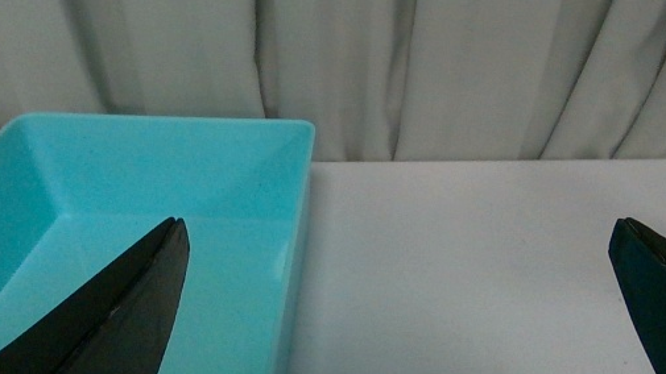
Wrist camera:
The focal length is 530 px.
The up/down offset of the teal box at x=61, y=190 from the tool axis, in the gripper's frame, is 9 inches down.
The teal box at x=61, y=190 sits 17 inches from the gripper's fingertips.
